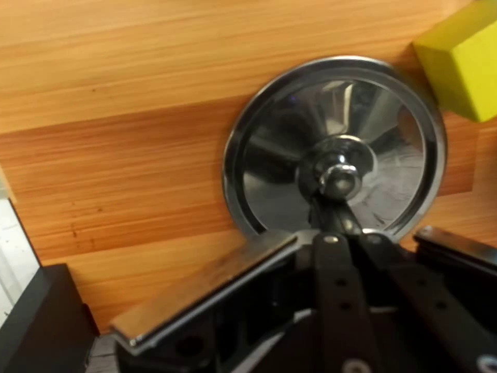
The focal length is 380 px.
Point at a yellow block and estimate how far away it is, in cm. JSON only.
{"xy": [480, 51], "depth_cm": 12.0}
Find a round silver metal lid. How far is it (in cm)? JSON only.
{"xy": [338, 133], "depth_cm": 14.7}
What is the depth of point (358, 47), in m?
0.142
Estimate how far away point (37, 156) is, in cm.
14.9
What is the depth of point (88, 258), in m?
0.169
